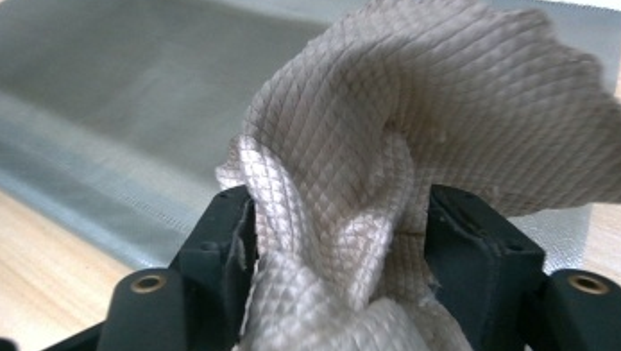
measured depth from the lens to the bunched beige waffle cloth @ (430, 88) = 3.5 inches
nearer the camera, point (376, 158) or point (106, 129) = Point (376, 158)
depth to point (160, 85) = 9.2 inches
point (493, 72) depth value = 3.2 inches
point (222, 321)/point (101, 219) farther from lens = Point (101, 219)
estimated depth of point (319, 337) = 2.5 inches
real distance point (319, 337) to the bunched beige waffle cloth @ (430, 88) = 2.3 inches
